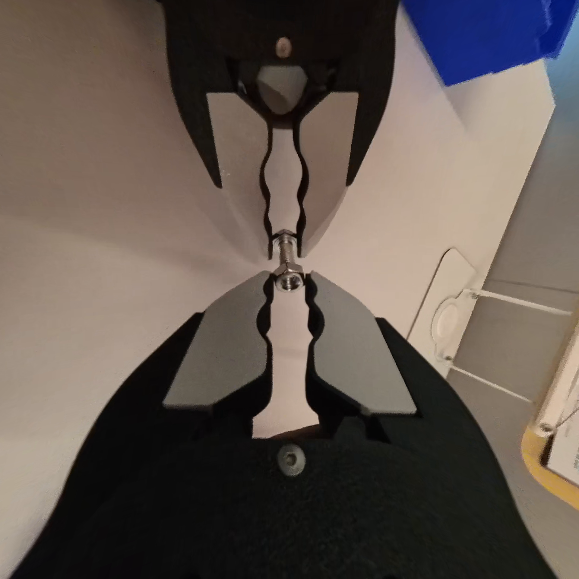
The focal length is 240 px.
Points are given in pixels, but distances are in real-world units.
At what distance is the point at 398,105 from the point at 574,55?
1.795 ft

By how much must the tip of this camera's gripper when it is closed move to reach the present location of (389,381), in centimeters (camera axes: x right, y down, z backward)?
(2.9, 3.6, 7.5)

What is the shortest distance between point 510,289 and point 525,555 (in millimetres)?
582

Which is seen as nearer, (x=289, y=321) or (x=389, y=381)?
(x=389, y=381)

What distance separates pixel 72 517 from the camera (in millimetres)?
44

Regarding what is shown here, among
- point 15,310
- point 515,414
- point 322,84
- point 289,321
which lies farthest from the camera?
point 515,414

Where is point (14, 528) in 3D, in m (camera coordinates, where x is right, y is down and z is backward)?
(-0.205, 0.178, -0.181)

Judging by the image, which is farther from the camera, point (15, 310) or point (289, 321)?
point (289, 321)

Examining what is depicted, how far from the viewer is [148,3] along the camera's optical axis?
15.4 centimetres

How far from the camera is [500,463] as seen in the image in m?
0.413

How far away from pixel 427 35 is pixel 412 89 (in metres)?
0.047

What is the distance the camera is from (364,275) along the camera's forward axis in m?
0.313

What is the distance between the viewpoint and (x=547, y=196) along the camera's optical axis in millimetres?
462

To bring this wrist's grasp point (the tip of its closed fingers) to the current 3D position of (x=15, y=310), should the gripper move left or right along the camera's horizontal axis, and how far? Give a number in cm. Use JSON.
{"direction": "left", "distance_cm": 17.5}

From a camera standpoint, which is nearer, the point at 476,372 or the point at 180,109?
the point at 180,109

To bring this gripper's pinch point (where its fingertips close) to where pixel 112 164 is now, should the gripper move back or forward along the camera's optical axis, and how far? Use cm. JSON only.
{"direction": "forward", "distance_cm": 2.0}

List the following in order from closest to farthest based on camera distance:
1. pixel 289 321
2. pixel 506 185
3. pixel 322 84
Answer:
pixel 322 84 < pixel 289 321 < pixel 506 185

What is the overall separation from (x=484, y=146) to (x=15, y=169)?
0.549 metres

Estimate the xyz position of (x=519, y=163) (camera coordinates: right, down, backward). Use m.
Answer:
(0.430, -0.236, -0.455)

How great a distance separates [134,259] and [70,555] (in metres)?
0.178

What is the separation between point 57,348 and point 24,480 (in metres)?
0.103

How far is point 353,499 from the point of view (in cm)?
4.3

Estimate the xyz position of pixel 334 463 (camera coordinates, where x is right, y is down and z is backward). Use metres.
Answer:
(0.009, 0.034, -0.048)

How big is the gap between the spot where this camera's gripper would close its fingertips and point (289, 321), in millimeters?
133

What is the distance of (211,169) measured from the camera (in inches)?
4.89

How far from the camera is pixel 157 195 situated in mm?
180

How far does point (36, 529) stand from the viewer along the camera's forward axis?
0.188 metres
